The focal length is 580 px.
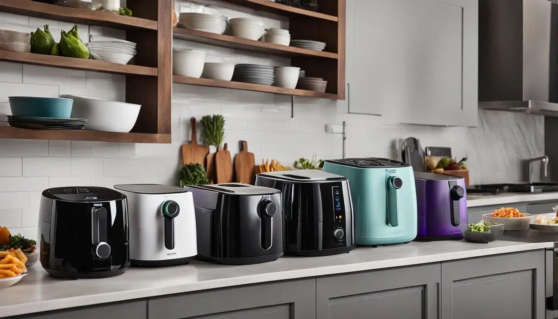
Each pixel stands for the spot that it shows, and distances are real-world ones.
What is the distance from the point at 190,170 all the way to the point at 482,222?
1501 millimetres

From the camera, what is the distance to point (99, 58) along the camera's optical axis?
2.60 metres

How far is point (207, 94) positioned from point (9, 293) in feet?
6.36

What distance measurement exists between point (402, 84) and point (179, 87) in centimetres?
153

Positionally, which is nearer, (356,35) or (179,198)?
(179,198)

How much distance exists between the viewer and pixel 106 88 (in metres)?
2.88

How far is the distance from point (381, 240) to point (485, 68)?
3101mm

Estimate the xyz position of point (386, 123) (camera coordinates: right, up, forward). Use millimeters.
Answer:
(753, 249, 4094)

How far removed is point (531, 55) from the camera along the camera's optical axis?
4758 millimetres

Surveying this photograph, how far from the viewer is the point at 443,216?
94.7 inches

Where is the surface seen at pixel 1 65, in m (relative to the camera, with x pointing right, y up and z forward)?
(-1.21, 0.41, 2.54)

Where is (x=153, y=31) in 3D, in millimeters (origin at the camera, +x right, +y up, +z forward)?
(-586, 598, 2725)

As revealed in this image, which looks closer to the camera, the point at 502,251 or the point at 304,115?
the point at 502,251

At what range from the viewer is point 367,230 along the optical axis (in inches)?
88.4

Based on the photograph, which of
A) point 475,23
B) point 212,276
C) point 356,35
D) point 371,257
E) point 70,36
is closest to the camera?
point 212,276

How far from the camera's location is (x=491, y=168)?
203 inches

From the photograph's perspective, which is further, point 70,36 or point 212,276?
point 70,36

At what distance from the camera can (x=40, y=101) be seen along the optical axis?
7.57ft

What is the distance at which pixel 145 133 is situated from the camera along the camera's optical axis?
2.78 meters

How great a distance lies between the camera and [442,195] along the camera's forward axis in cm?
240

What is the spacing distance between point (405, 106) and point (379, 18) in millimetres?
610

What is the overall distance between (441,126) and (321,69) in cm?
156

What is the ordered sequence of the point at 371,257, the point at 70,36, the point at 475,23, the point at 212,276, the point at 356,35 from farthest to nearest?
the point at 475,23, the point at 356,35, the point at 70,36, the point at 371,257, the point at 212,276
